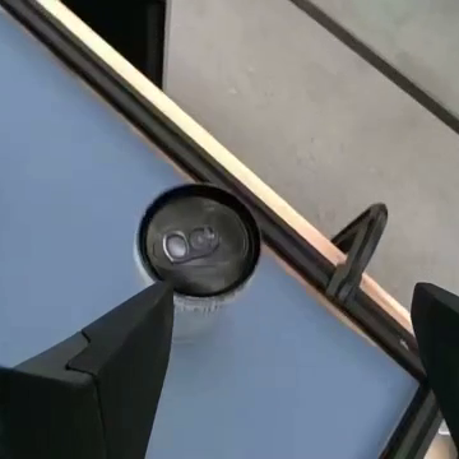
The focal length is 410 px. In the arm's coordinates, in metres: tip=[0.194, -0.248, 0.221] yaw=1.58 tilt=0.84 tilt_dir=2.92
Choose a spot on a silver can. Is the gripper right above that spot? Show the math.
Silver can: pixel (198, 249)
Spot straight below the gripper: (201, 382)
Error right in the picture ~ -0.023 m
Error up in the picture ~ 0.039 m
Picture right, in the arm's axes = (cos(yaw), sin(yaw)) = (cos(1.58), sin(1.58)) = (-0.009, 1.000)
Picture up, in the arm's axes = (-sin(yaw), cos(yaw)) = (-1.000, -0.009)
Move = error right * picture right + error up * picture up = -0.023 * (-0.009, 1.000) + 0.039 * (-1.000, -0.009) = (-0.039, -0.023) m
Goal = tip + move = (0.194, -0.248) + (-0.039, -0.023) = (0.155, -0.271) m
Length of the move = sqrt((-0.039)**2 + (-0.023)**2) = 0.045 m
Lined up (within 0.02 m)? 0.045 >= 0.02, so no
